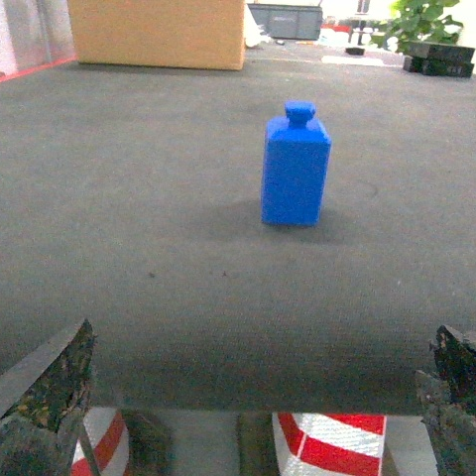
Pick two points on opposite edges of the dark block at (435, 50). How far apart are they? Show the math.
Physical size ≈ 18.6 cm
Opposite edges: (407, 47), (472, 56)
Size in the image = sqrt((472 - 407)^2 + (56 - 47)^2) = 66 px
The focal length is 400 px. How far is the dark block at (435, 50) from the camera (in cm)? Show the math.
Distance from the camera = focal length * physical size / size in the image = 400 * 18.6 / 66 = 112.7 cm
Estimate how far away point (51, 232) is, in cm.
30.4
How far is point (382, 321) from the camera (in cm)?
24.3
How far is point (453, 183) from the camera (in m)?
0.419
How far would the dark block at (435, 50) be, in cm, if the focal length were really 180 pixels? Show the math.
Distance from the camera = focal length * physical size / size in the image = 180 * 18.6 / 66 = 50.7 cm
